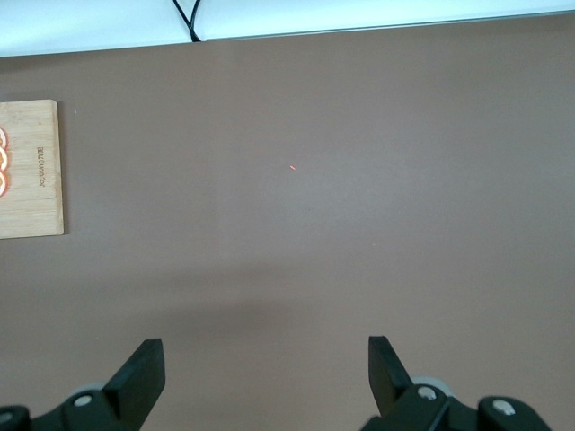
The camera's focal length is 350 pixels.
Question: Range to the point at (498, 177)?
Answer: The depth is 0.608 meters.

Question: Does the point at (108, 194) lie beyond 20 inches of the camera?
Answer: Yes

